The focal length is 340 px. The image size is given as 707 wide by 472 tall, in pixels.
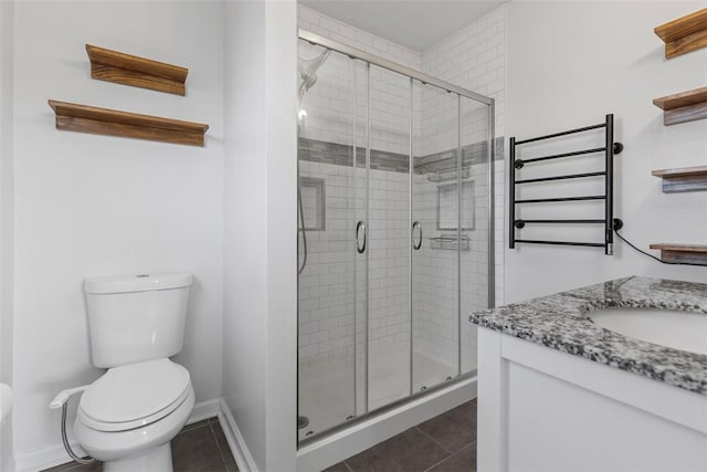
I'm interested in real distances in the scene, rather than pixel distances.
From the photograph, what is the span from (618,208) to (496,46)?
1371mm

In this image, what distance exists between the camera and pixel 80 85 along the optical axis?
1.66 m

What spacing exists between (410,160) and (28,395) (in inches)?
89.3

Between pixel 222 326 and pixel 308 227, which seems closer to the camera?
pixel 308 227

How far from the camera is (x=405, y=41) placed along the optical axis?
2.81 m

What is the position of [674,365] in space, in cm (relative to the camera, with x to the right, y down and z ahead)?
(52, 21, 55)

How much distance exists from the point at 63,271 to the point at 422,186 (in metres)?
1.95

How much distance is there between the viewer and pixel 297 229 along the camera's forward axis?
4.82ft

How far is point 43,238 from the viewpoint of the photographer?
62.4 inches

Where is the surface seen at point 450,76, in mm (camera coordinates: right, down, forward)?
(777, -1278, 2709)

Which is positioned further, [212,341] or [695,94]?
[212,341]

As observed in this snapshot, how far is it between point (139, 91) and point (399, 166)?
148 cm

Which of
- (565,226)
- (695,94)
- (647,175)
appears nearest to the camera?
(695,94)

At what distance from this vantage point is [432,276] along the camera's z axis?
7.17ft

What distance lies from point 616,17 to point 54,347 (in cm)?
325

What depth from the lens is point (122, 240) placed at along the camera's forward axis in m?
1.76

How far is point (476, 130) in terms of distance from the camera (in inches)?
91.7

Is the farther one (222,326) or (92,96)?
(222,326)

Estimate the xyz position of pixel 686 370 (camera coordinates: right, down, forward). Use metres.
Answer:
(0.52, 0.21, 0.52)

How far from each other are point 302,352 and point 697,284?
64.9 inches

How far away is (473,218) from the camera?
2.31 meters

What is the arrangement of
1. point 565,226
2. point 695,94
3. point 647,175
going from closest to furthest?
1. point 695,94
2. point 647,175
3. point 565,226

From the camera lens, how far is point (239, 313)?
1.71 metres
